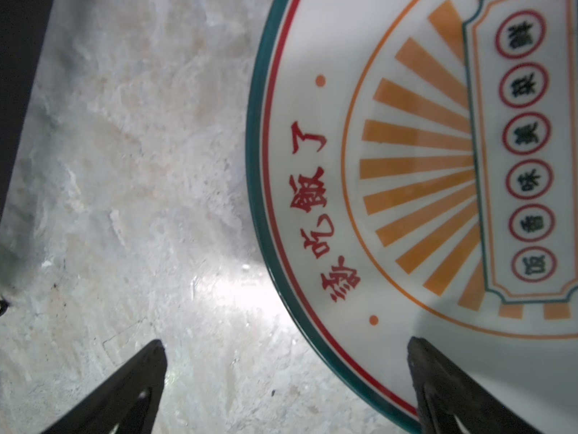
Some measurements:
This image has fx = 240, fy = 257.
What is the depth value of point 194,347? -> 14.8 centimeters
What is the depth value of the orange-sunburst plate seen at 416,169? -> 9.2 centimeters
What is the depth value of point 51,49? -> 13.2 centimeters
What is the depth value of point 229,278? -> 13.0 centimeters
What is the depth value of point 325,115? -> 9.2 centimeters
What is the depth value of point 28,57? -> 10.4 centimeters
